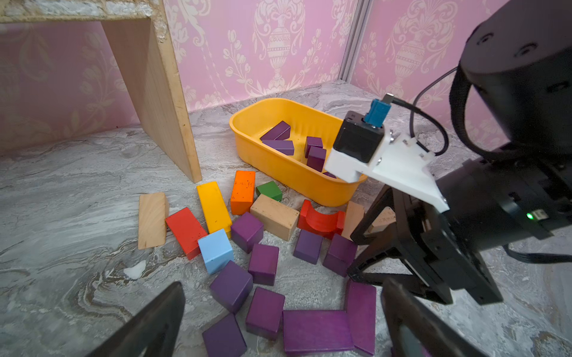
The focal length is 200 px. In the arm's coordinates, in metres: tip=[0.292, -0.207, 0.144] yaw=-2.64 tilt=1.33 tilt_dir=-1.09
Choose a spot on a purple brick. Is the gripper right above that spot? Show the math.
Purple brick: at (267, 305)
Spot straight below the gripper: (267, 353)
Offset right in the picture ~ -0.004 m
Offset up in the picture ~ 0.027 m
Picture right, in the arm's axes = (cos(yaw), sin(yaw)) = (cos(-2.64), sin(-2.64)) = (-0.877, -0.481)
Picture up, in the arm's axes = (-sin(yaw), cos(yaw)) = (0.481, -0.877)
Move = offset right * picture right + offset up * picture up = -0.004 * (-0.877, -0.481) + 0.027 * (0.481, -0.877) = (0.016, -0.022) m
New position = tip + move = (0.292, -0.207) + (0.016, -0.022) = (0.308, -0.229) m
Distance to move = sqrt(0.016**2 + (-0.022)**2) = 0.027 m
Lined up (within 0.02 m)? 0.027 >= 0.02, so no
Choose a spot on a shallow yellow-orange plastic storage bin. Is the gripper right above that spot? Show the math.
Shallow yellow-orange plastic storage bin: at (330, 191)
Spot straight below the gripper: (267, 353)
Offset right in the picture ~ 0.073 m
Offset up in the picture ~ 0.155 m
Picture right, in the arm's axes = (cos(yaw), sin(yaw)) = (cos(-2.64), sin(-2.64)) = (-0.877, -0.481)
Picture up, in the arm's axes = (-sin(yaw), cos(yaw)) = (0.481, -0.877)
Move = offset right * picture right + offset up * picture up = 0.073 * (-0.877, -0.481) + 0.155 * (0.481, -0.877) = (0.011, -0.171) m
New position = tip + move = (0.292, -0.207) + (0.011, -0.171) = (0.303, -0.378) m
Distance to move = sqrt(0.011**2 + (-0.171)**2) = 0.171 m
Lined up (within 0.02 m)? 0.171 >= 0.02, so no
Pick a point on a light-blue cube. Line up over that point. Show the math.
Light-blue cube: at (215, 247)
Spot straight below the gripper: (267, 353)
Offset right in the picture ~ -0.064 m
Offset up in the picture ~ 0.079 m
Picture right, in the arm's axes = (cos(yaw), sin(yaw)) = (cos(-2.64), sin(-2.64)) = (-0.877, -0.481)
Picture up, in the arm's axes = (-sin(yaw), cos(yaw)) = (0.481, -0.877)
Move = offset right * picture right + offset up * picture up = -0.064 * (-0.877, -0.481) + 0.079 * (0.481, -0.877) = (0.094, -0.038) m
New position = tip + move = (0.292, -0.207) + (0.094, -0.038) = (0.386, -0.245) m
Distance to move = sqrt(0.094**2 + (-0.038)**2) = 0.101 m
Lined up before the move (within 0.02 m)? 0.101 >= 0.02, so no
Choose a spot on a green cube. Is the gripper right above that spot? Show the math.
Green cube: at (269, 189)
Spot straight below the gripper: (267, 353)
Offset right in the picture ~ -0.011 m
Offset up in the picture ~ 0.180 m
Picture right, in the arm's axes = (cos(yaw), sin(yaw)) = (cos(-2.64), sin(-2.64)) = (-0.877, -0.481)
Picture up, in the arm's axes = (-sin(yaw), cos(yaw)) = (0.481, -0.877)
Move = offset right * picture right + offset up * picture up = -0.011 * (-0.877, -0.481) + 0.180 * (0.481, -0.877) = (0.096, -0.153) m
New position = tip + move = (0.292, -0.207) + (0.096, -0.153) = (0.388, -0.360) m
Distance to move = sqrt(0.096**2 + (-0.153)**2) = 0.181 m
Lined up (within 0.02 m)? 0.181 >= 0.02, so no
